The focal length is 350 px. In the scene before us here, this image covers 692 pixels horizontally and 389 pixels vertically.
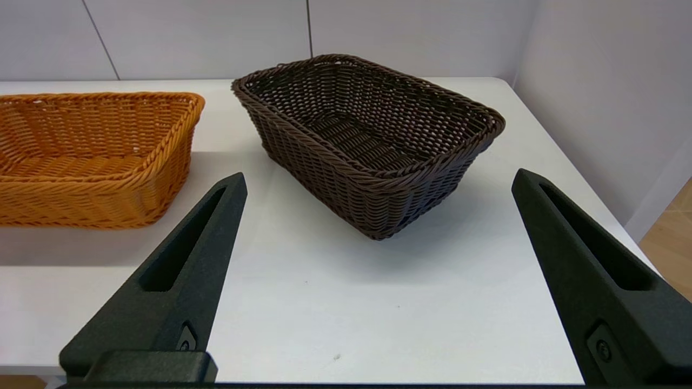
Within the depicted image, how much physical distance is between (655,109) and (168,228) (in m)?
0.516

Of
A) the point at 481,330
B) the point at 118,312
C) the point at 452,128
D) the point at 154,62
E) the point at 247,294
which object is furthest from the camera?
the point at 154,62

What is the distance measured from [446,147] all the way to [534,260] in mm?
156

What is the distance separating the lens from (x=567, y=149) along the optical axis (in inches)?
19.50

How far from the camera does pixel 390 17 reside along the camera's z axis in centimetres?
59.8

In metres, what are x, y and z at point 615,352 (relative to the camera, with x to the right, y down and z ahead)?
(0.057, 0.033, 0.074)

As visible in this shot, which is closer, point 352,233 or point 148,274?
point 148,274

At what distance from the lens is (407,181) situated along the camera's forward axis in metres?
0.283

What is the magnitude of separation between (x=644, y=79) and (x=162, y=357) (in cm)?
48.1

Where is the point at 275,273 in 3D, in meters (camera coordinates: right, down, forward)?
(-0.065, 0.071, 0.322)

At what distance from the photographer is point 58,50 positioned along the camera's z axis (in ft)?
2.158

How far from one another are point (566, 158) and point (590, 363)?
1.448 ft

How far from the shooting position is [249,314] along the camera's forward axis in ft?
0.957

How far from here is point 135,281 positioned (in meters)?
0.077

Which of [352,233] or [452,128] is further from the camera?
[452,128]

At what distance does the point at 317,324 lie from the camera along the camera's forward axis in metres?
0.282

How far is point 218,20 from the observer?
0.610 meters

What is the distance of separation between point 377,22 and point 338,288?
19.27 inches

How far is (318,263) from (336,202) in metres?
0.067

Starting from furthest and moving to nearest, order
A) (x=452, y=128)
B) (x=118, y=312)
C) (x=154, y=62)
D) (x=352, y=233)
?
(x=154, y=62) > (x=452, y=128) > (x=352, y=233) > (x=118, y=312)

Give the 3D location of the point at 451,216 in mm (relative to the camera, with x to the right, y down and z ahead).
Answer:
(111, 22, 372)

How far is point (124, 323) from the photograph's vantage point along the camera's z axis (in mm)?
68

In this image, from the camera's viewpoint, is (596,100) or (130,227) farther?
(596,100)
